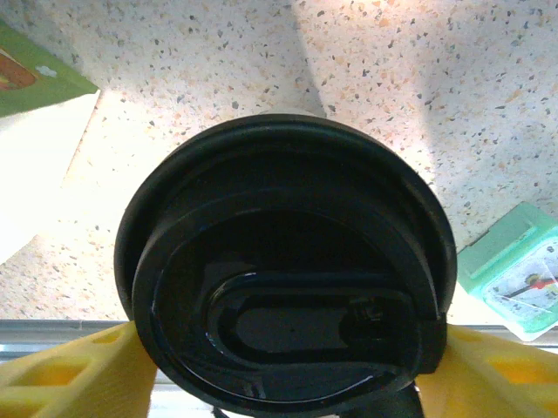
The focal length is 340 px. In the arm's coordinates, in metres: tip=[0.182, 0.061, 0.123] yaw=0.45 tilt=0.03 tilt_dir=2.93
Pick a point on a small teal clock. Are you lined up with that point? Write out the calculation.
Small teal clock: pixel (508, 269)
Where the gripper would land: (288, 187)
Offset right in the image ≈ 0.120 m
Offset up in the image ≈ -0.037 m
Image right, in the arm's axes = (cos(yaw), sin(yaw)) = (cos(0.45), sin(0.45)) = (0.900, 0.435)
Image up, in the arm's axes = (-sin(yaw), cos(yaw)) = (-0.435, 0.900)
Move = offset right × image right + offset up × image up = 0.120 × (0.900, 0.435) + (-0.037) × (-0.435, 0.900) = (0.124, 0.019) m
Target = tip + move = (0.182, 0.061) + (0.124, 0.019) = (0.306, 0.080) m
Distance to move = √(0.124² + 0.019²) = 0.125 m
Lined up (within 0.02 m)? 0.125 ≥ 0.02, so no
